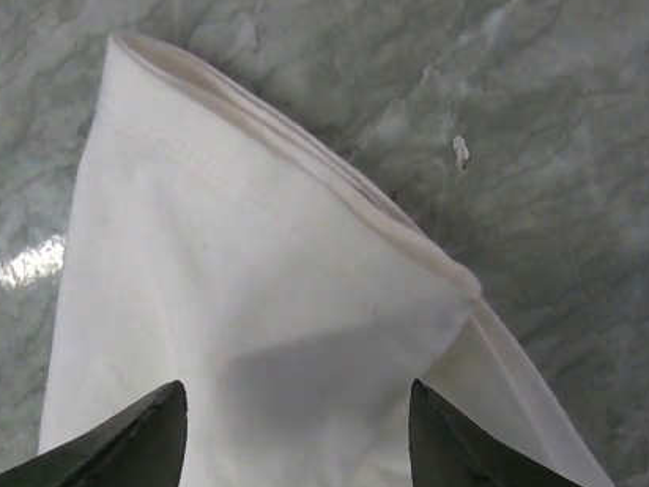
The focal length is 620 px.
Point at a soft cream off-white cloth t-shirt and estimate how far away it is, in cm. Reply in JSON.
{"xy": [257, 265], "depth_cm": 17.1}
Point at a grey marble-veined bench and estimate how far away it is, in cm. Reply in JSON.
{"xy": [619, 185], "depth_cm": 16.0}
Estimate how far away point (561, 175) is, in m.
0.16
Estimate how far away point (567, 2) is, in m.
0.15
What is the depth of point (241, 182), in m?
0.17
